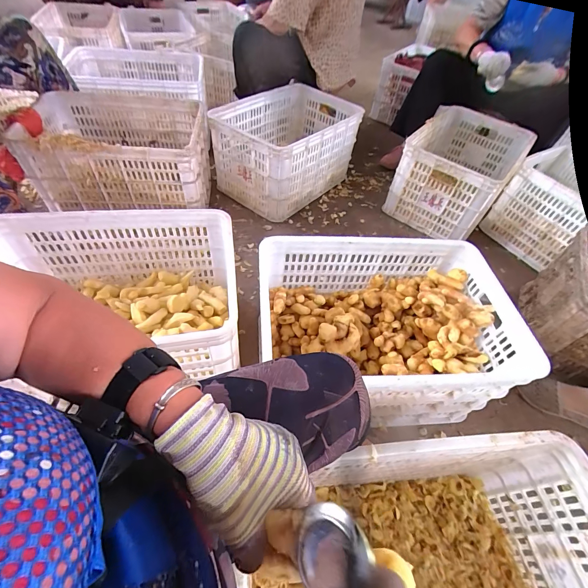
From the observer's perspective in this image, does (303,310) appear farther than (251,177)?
No

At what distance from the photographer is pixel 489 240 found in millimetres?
1308

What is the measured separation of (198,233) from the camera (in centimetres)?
77.8

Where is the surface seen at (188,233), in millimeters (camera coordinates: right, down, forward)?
(-258, -149, 771)

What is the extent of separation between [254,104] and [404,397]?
3.870ft

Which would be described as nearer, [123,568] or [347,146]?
[123,568]

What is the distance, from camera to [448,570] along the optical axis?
1.796ft

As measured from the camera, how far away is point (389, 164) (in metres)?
1.495

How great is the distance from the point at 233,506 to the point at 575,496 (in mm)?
562

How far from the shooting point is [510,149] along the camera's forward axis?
1319 millimetres

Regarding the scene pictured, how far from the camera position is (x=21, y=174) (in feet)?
3.300

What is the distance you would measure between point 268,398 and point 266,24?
5.514 feet

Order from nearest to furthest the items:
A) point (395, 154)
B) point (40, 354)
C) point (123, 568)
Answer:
1. point (123, 568)
2. point (40, 354)
3. point (395, 154)

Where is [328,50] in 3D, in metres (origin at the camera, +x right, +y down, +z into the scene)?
(0.145, -1.012, 1.307)

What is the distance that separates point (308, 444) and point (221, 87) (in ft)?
5.165

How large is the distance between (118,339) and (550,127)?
1.641 metres

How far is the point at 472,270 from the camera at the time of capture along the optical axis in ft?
2.514

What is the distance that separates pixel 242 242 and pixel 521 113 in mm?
1247

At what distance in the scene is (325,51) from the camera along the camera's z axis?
51.57 inches

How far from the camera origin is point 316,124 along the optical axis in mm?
1436

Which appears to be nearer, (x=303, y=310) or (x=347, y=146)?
(x=303, y=310)

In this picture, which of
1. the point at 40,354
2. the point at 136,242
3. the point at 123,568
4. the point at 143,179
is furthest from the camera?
the point at 143,179

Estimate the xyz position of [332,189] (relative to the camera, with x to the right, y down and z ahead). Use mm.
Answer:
(167, -448, 1348)
